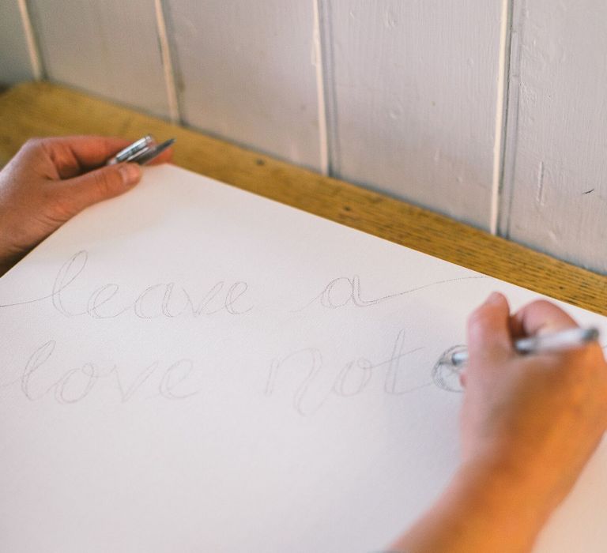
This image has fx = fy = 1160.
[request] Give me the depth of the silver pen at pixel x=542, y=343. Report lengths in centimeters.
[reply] 78.1 cm
